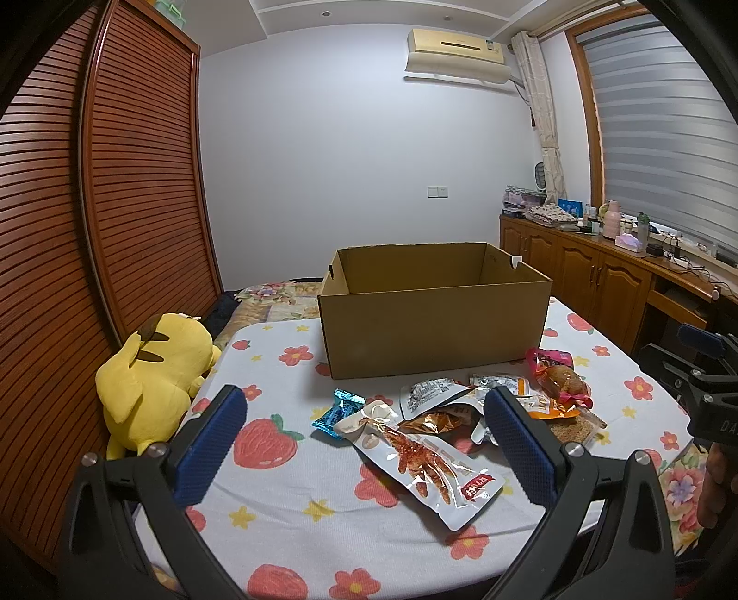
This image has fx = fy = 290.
Q1. Depth estimate for the cardboard box seen at column 436, row 326, please.
A1. around 0.337 m

Q2. Is it the chicken-feet pack seen at column 427, row 462 or the small blue candy wrapper seen at column 339, row 415 that's farther from the camera?
A2. the small blue candy wrapper

Q3. Would you say pixel column 432, row 377 or pixel column 559, row 314 is farther from the camera?
A3. pixel column 559, row 314

Q4. Can you tell if pixel column 246, row 334 is closer to the camera than the counter seen at column 295, row 485?
A4. no

Q5. I want to know how far the small blue candy wrapper seen at column 339, row 415 is from the cardboard box seen at column 436, row 326.
A5. around 0.154 m

